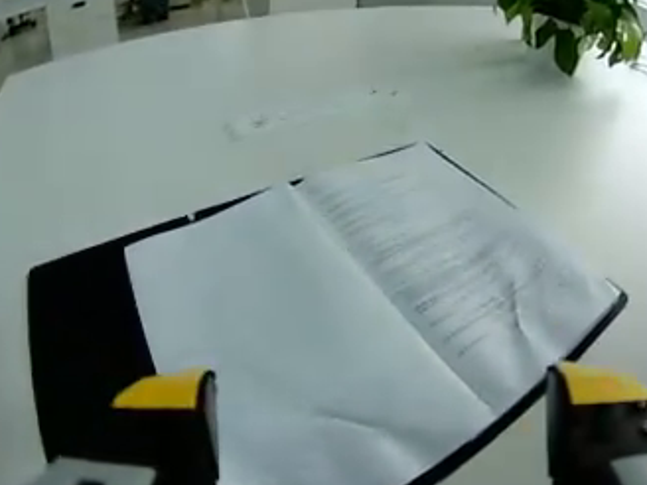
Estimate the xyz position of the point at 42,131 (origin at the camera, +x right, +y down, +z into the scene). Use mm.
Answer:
(-460, -155, 540)

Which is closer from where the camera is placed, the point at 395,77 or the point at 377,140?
the point at 377,140

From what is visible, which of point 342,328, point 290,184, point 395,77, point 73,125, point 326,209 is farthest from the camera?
point 395,77

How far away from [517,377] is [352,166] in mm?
289

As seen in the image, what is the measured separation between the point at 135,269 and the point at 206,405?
0.291 meters

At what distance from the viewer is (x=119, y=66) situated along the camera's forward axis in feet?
2.387

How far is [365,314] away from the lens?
0.316 m

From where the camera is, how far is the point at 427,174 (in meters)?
0.451

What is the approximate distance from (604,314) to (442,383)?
16.9 cm

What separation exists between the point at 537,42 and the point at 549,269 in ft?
2.039

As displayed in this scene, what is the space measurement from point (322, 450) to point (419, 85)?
1.958ft

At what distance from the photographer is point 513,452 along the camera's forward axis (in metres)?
0.235

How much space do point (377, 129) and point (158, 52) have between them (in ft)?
1.826

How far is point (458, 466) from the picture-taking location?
0.764 ft

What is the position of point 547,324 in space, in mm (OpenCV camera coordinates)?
(177, 72, 297)

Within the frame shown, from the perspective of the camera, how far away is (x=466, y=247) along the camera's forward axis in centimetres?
36.6

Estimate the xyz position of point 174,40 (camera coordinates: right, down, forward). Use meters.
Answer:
(-0.362, -0.451, 0.840)

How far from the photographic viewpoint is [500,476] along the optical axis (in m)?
0.224

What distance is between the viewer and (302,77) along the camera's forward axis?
0.668 meters

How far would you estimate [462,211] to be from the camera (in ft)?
1.327

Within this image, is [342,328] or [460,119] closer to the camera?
[342,328]

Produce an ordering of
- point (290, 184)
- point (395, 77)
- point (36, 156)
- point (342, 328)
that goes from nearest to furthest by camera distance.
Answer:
point (342, 328), point (290, 184), point (36, 156), point (395, 77)

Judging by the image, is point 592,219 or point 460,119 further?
point 460,119
